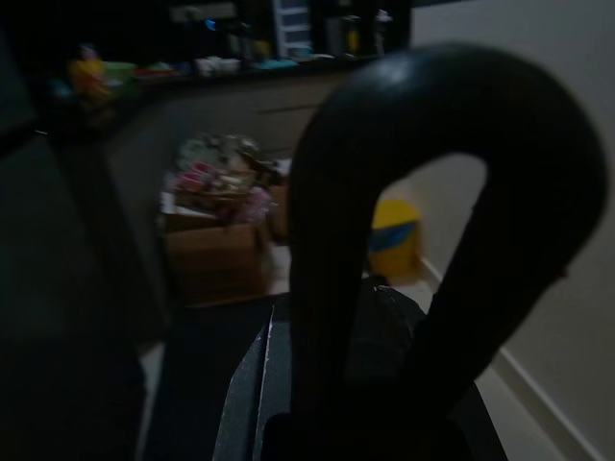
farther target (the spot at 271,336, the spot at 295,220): the spot at 271,336
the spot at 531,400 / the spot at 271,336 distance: 115.1 cm
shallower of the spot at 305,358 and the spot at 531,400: the spot at 305,358
